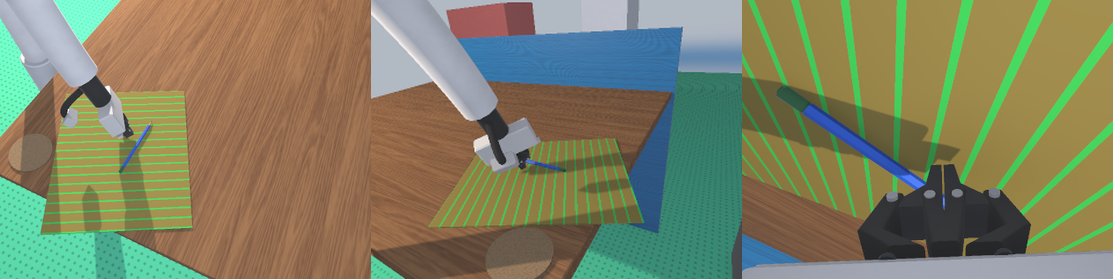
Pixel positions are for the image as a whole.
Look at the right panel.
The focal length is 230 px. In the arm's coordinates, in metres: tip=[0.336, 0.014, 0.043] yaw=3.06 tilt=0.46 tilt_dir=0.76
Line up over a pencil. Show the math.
Pencil: pixel (849, 137)
Spot straight below the gripper: (947, 166)
Error right in the image ≈ -0.053 m
Error up in the image ≈ 0.014 m
Image right, in the arm's axes = (cos(yaw), sin(yaw)) = (cos(3.06), sin(3.06)) = (-0.997, 0.082)
Image up, in the arm's axes = (-sin(yaw), cos(yaw)) = (-0.082, -0.997)
Move = error right * image right + error up * image up = -0.053 * (-0.997, 0.082) + 0.014 * (-0.082, -0.997) = (0.052, -0.018) m
Target = tip + move = (0.336, 0.014) + (0.052, -0.018) = (0.388, -0.004) m
Length of the move = sqrt(0.052^2 + (-0.018)^2) = 0.055 m
Already lined up (within 0.02 m)? 0.055 >= 0.02, so no
